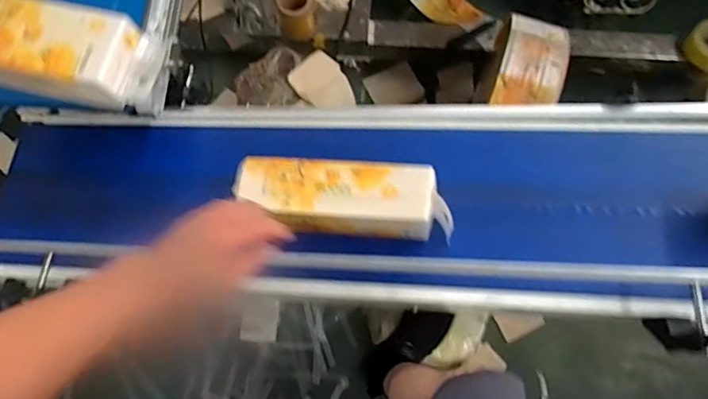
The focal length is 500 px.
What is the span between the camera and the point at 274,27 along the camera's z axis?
153.7 centimetres

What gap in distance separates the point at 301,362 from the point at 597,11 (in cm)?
149.5

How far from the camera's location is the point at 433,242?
87.9cm

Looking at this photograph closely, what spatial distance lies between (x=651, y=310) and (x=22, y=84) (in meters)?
1.134

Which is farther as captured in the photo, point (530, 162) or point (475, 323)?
point (475, 323)

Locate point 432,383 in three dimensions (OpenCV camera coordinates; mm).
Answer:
(126, 293, 796)

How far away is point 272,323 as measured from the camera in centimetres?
143.2

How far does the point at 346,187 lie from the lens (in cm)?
80.3

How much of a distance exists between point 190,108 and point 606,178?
0.817m

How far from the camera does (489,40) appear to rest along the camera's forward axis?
1.590 metres

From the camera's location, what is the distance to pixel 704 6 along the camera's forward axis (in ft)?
6.572

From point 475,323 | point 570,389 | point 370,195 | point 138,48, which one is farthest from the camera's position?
point 570,389

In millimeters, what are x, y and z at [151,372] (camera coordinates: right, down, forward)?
(-558, 477, 1379)

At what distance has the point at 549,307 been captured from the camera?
90.1cm

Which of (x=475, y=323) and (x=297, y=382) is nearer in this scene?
(x=475, y=323)

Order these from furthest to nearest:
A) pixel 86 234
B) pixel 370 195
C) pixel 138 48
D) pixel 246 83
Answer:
pixel 246 83
pixel 86 234
pixel 138 48
pixel 370 195

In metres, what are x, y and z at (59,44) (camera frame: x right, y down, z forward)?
(-0.480, -0.252, 0.814)

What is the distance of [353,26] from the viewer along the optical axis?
1569 millimetres

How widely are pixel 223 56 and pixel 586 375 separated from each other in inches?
61.51

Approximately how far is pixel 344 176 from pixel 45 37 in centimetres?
54.7

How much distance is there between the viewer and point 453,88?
5.632 feet

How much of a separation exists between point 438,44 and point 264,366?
1.094m
